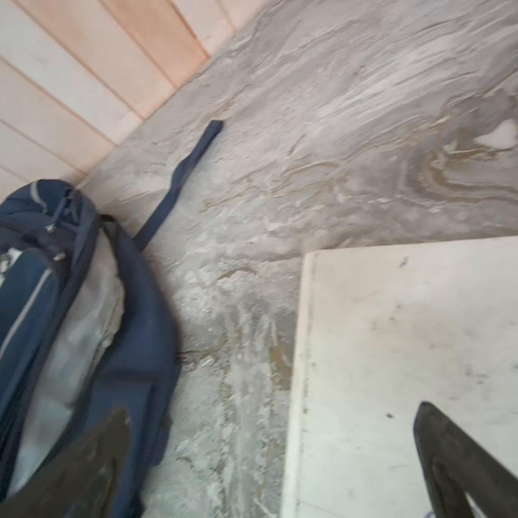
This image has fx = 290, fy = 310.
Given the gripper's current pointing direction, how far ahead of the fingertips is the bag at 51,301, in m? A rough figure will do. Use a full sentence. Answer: Along the gripper's pointing direction, the bag at 51,301 lies ahead of the fingertips by 0.13 m.
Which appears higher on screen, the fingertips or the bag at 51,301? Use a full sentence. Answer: The bag at 51,301 is higher in the picture.
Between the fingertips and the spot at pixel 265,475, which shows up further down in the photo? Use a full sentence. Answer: The spot at pixel 265,475 is further down in the photo.
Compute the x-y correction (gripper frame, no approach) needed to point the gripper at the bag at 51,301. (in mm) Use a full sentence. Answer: The sideways and vertical offset from the gripper's axis to the bag at 51,301 is 174 mm left and 49 mm down.
